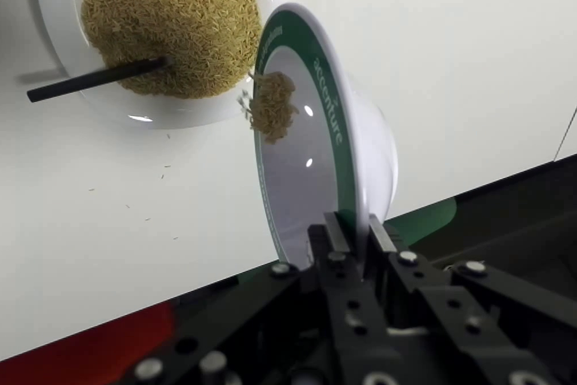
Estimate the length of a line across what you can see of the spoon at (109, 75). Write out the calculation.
Real span ≈ 13.6 cm
Edges: (27, 96), (170, 60)
Span in the image = sqrt((170 - 27)^2 + (96 - 60)^2) = 147 px
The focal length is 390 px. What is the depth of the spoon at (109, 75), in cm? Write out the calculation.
Depth = focal length * real span / span in the image = 390 * 13.6 / 147 = 36.1 cm
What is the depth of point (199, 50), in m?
0.41
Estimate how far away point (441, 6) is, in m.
0.45
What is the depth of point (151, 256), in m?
0.65
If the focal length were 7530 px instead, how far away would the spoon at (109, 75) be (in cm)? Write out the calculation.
Depth = focal length * real span / span in the image = 7530 * 13.6 / 147 = 696.7 cm
